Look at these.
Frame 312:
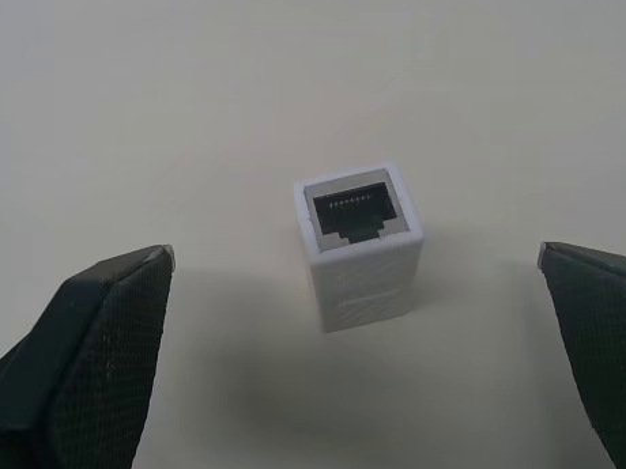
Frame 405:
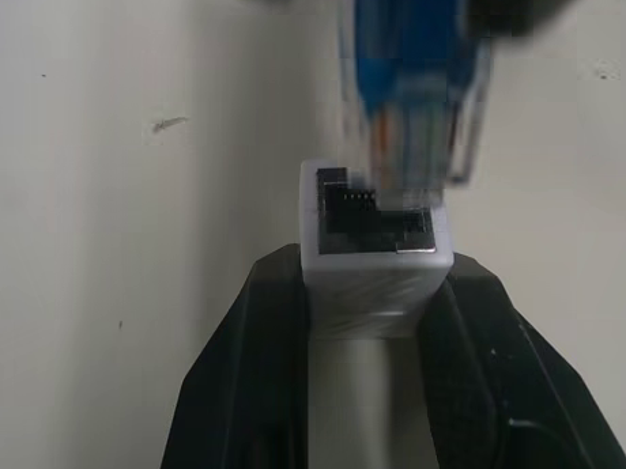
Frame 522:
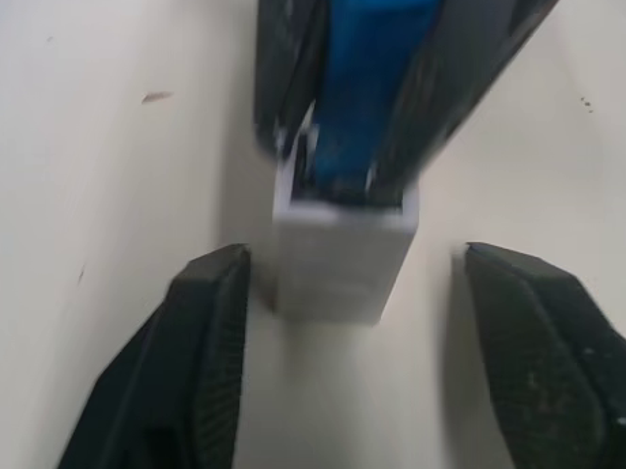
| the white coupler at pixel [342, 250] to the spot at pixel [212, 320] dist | 0.022 meters. |
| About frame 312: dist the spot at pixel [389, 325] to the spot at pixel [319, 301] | 0.020 meters. |
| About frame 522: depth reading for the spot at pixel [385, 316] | 0.100 meters. |
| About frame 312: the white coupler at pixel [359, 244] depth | 0.093 meters. |
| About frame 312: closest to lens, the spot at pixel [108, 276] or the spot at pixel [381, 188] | The spot at pixel [108, 276]. |
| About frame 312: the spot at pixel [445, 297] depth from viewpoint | 0.114 meters. |
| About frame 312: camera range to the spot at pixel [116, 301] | 0.073 meters. |
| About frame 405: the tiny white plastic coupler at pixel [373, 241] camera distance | 0.075 meters. |
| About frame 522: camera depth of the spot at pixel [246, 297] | 0.096 meters. |
